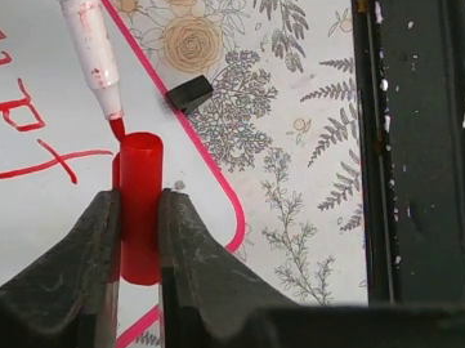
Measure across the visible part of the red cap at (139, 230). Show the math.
Actual span ≈ 3.9 cm
Endpoints: (139, 133), (139, 284)
Span in pixels = 284 − 133 = 151 px
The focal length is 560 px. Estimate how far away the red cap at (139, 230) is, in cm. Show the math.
Depth = focal length × actual span / span in pixels = 560 × 3.9 / 151 = 14.5 cm
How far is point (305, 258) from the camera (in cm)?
36.4
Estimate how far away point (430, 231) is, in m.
0.355
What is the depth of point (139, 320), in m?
0.274
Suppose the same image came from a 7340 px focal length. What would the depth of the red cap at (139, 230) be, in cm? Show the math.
Depth = focal length × actual span / span in pixels = 7340 × 3.9 / 151 = 189.6 cm
